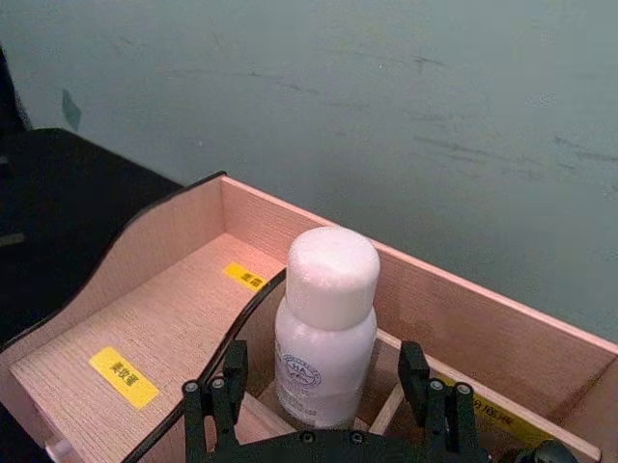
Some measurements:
Estimate how far from the lens the spot at pixel (x=219, y=129) is. 45.9 cm.
Estimate how far from the lens the spot at pixel (x=78, y=432) is. 19.0 cm.
Estimate how far from the lens the spot at pixel (x=489, y=412) is. 17.1 cm.
